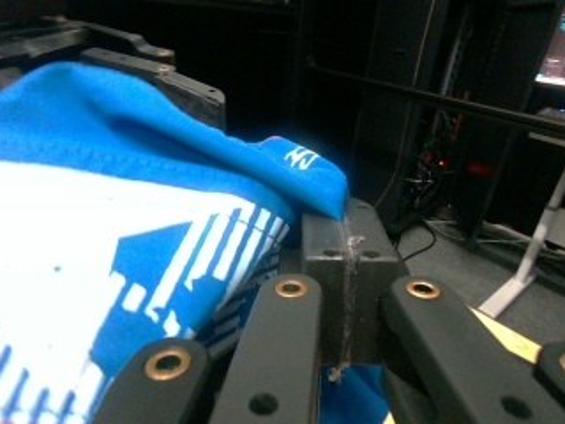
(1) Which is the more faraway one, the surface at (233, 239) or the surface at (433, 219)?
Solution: the surface at (433, 219)
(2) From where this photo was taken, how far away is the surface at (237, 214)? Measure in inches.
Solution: approximately 4.1 inches
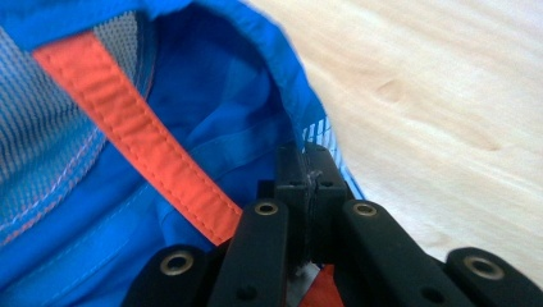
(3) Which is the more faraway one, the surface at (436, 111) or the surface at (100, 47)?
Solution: the surface at (436, 111)
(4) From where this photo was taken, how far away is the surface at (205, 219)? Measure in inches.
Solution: approximately 3.2 inches
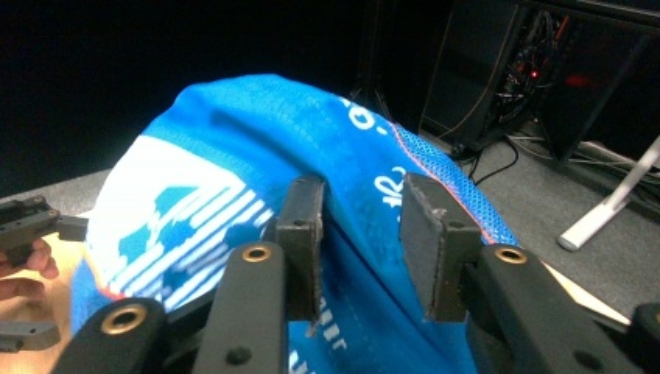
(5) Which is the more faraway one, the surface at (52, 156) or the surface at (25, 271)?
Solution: the surface at (52, 156)
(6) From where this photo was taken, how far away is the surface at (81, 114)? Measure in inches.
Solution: approximately 42.2 inches
